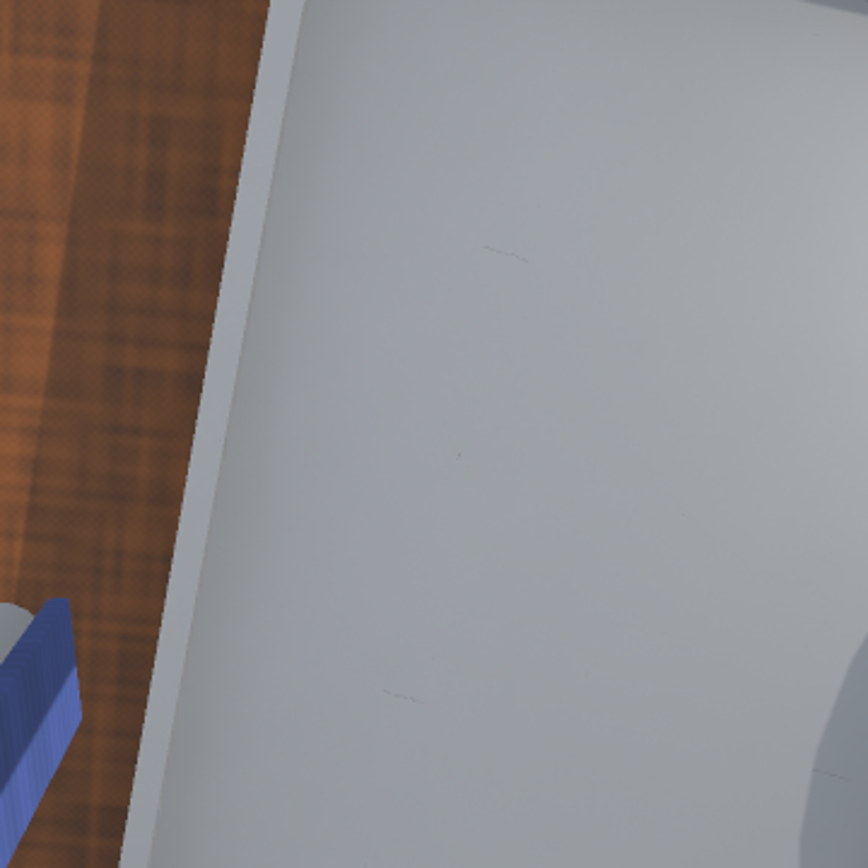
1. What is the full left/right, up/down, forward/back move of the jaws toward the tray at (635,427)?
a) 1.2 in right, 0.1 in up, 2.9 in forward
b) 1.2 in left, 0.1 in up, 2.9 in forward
a
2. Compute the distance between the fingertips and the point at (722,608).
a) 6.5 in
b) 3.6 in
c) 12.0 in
b
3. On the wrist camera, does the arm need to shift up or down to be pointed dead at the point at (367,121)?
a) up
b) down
a
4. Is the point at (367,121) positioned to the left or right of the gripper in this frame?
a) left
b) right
a
